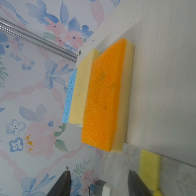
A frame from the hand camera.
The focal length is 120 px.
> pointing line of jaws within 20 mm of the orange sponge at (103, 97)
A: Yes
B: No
B
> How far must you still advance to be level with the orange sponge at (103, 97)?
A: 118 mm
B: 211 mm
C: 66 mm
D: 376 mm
C
